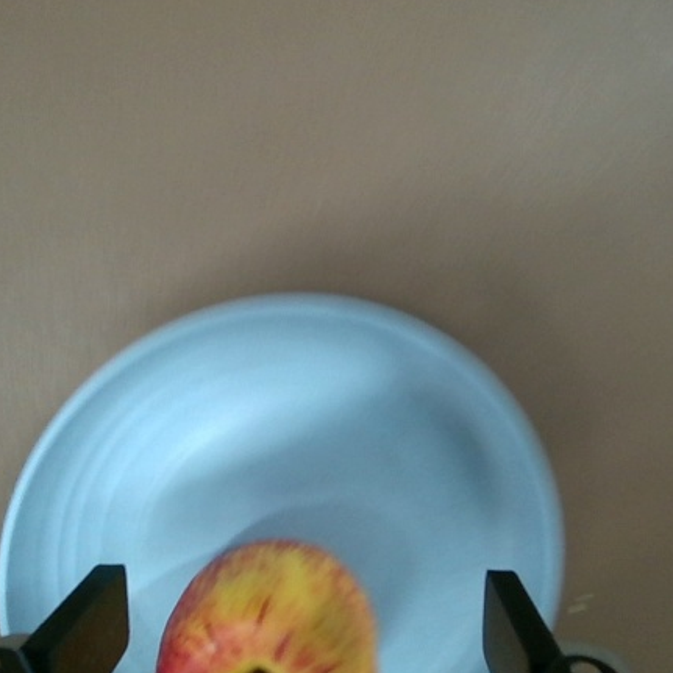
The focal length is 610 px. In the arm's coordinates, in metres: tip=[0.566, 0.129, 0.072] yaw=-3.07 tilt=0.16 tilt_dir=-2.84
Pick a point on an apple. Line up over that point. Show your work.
Apple: pixel (264, 642)
Spot straight below the gripper: (298, 566)
Offset right in the image ≈ -0.012 m
Offset up in the image ≈ -0.017 m
Image right, in the arm's axes = (cos(yaw), sin(yaw)) = (cos(-3.07), sin(-3.07)) = (-0.997, -0.072)
Image up, in the arm's axes = (-sin(yaw), cos(yaw)) = (0.072, -0.997)
Move = offset right × image right + offset up × image up = -0.012 × (-0.997, -0.072) + (-0.017) × (0.072, -0.997) = (0.011, 0.018) m
New position = tip + move = (0.566, 0.129) + (0.011, 0.018) = (0.577, 0.147) m
Distance to move = √(0.011² + 0.018²) = 0.021 m
Already lined up (within 0.02 m)? 0.021 ≥ 0.02, so no
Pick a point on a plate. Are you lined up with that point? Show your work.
Plate: pixel (277, 417)
Spot straight below the gripper: (298, 566)
Offset right in the image ≈ -0.004 m
Offset up in the image ≈ 0.043 m
Image right, in the arm's axes = (cos(yaw), sin(yaw)) = (cos(-3.07), sin(-3.07)) = (-0.997, -0.072)
Image up, in the arm's axes = (-sin(yaw), cos(yaw)) = (0.072, -0.997)
Move = offset right × image right + offset up × image up = -0.004 × (-0.997, -0.072) + 0.043 × (0.072, -0.997) = (0.007, -0.043) m
New position = tip + move = (0.566, 0.129) + (0.007, -0.043) = (0.573, 0.086) m
Distance to move = √(0.007² + (-0.043)²) = 0.044 m
Lined up (within 0.02 m)? 0.044 ≥ 0.02, so no
